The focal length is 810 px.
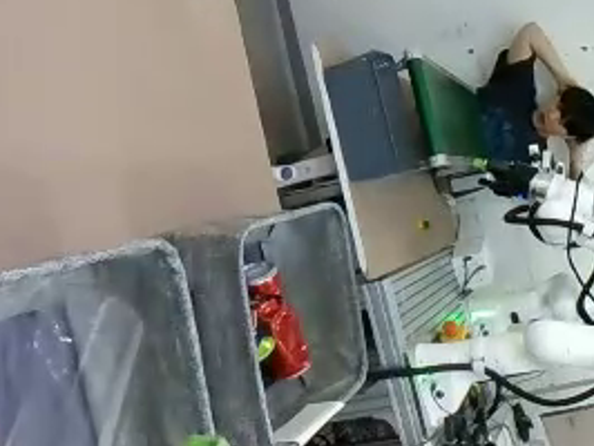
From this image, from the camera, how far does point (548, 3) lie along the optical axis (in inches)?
135.87

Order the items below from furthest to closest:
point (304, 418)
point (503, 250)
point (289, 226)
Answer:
point (503, 250), point (289, 226), point (304, 418)

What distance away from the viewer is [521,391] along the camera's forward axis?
8.148 ft

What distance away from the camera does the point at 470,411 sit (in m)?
2.141

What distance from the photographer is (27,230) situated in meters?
0.626

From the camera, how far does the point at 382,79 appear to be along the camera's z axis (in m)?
1.980

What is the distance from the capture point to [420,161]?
207.2 centimetres

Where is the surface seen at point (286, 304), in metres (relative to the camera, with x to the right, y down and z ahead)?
(-0.013, 0.095, 0.945)

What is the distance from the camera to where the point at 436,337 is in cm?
223.4

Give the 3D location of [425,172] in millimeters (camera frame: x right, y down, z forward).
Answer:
(372, -148, 2338)

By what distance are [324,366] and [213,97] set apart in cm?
35.6

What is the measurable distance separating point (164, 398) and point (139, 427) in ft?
0.115

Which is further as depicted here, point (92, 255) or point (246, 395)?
point (246, 395)

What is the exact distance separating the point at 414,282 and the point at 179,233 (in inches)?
55.13

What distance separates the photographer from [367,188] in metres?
1.953

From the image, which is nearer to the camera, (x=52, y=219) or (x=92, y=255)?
(x=92, y=255)

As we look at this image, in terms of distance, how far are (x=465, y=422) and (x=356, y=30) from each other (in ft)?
7.361
